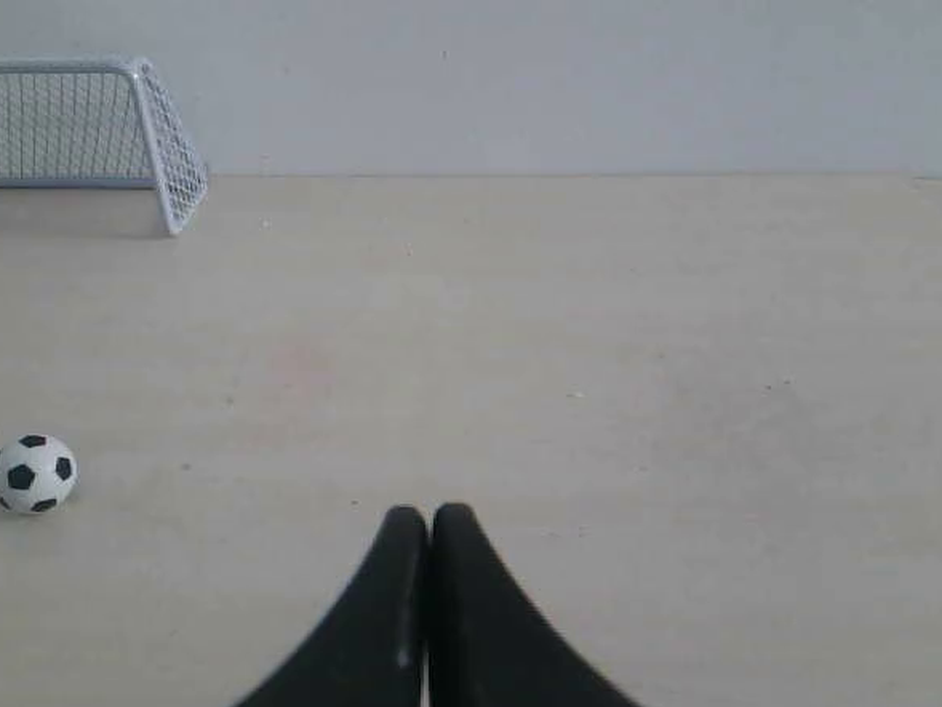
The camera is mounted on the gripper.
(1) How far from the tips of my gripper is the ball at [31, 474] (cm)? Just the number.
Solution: 28
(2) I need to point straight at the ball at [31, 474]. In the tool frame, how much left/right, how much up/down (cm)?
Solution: left 17, down 10
